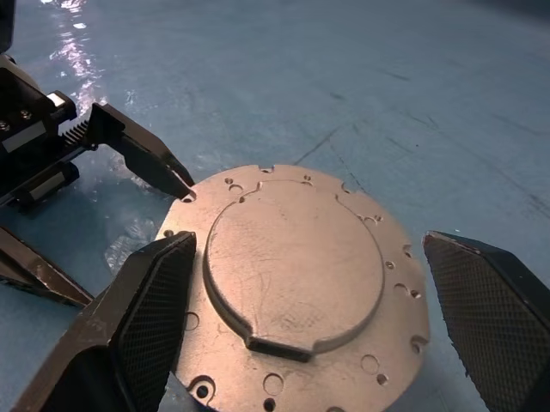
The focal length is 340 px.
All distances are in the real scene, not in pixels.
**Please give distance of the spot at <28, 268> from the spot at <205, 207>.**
Approx. 7.8cm

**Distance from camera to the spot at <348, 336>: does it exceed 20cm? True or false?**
False

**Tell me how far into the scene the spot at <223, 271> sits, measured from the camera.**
Approx. 9.3cm

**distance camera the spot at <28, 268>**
Approx. 13.0cm

